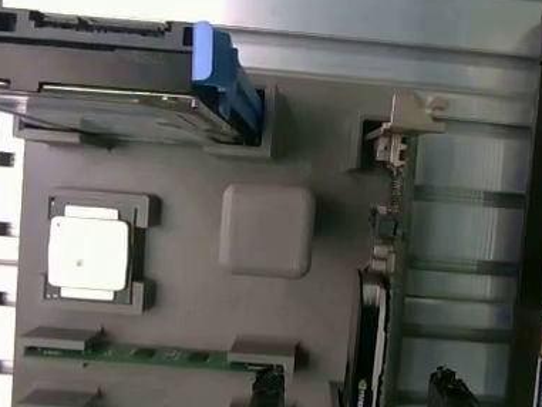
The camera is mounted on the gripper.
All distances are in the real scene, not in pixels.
pixel (43, 17) to pixel (285, 54) straight line - 169 millimetres
deeper object, pixel (152, 289) vs pixel (43, 17) - pixel (152, 289)
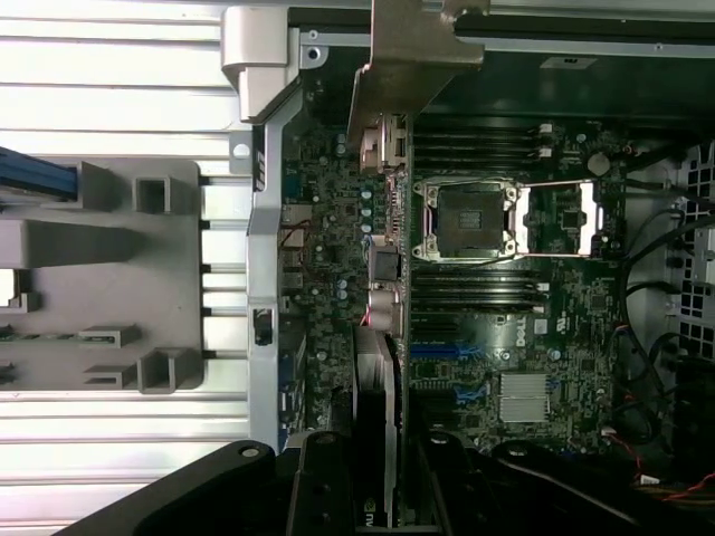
pixel (675, 273) to pixel (390, 142) straight line - 400 millimetres
deeper object, pixel (467, 56) vs pixel (705, 315) - pixel (705, 315)
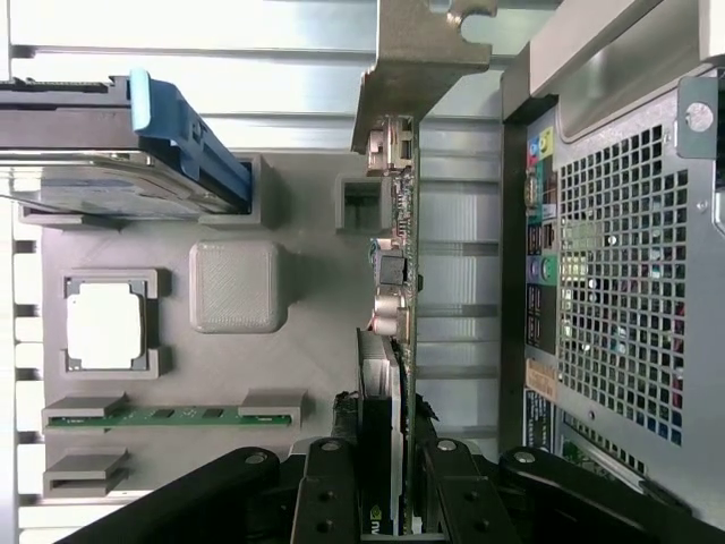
pixel (227, 493) to pixel (688, 421) straight line - 144 millimetres
deeper object, pixel (195, 102) vs pixel (707, 141) - pixel (195, 102)
